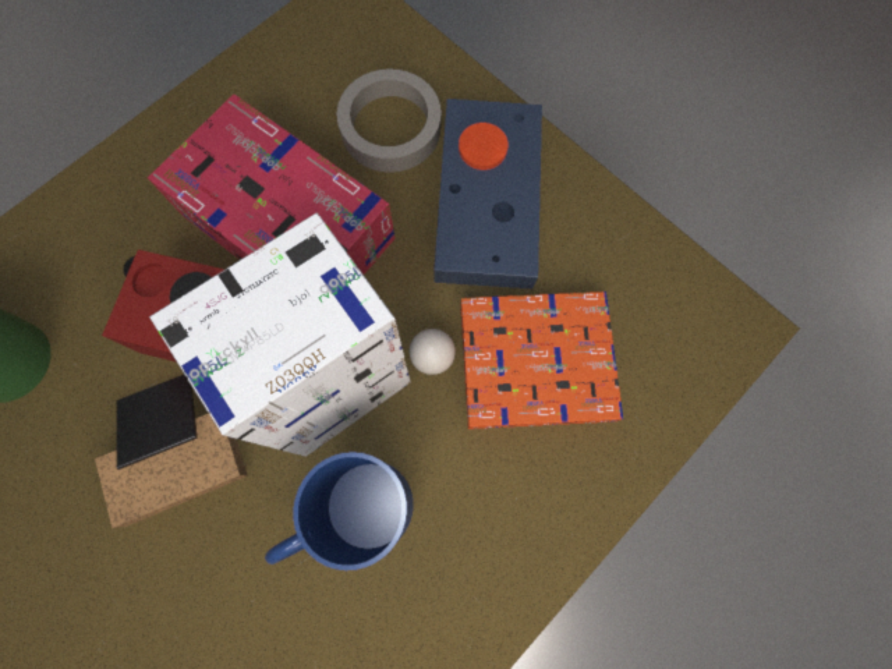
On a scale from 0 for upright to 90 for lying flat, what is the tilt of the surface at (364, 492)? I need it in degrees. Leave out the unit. 90
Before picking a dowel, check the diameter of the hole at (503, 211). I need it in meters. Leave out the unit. 0.021
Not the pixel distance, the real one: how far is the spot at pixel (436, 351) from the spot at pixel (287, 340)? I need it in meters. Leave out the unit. 0.180
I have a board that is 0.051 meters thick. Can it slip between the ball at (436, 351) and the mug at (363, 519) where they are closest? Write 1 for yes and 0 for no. 1
